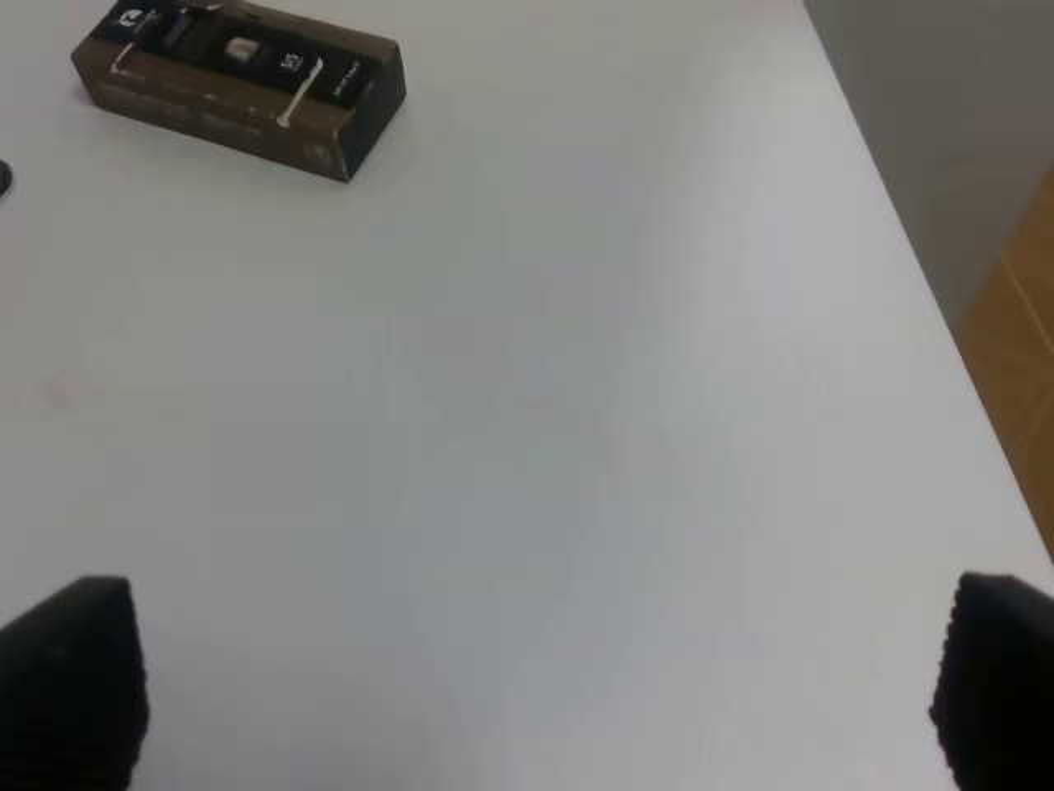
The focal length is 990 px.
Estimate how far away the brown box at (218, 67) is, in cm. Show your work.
Real span ~ 15.5 cm
Opposite edges: (92, 30), (391, 118)
Span in the image = sqrt((391 - 92)**2 + (118 - 30)**2) = 312 px
Distance = focal length * real span / span in the image = 990 * 15.5 / 312 = 49.2 cm
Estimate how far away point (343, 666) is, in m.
0.345
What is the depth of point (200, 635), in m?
0.353
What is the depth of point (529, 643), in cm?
34.7
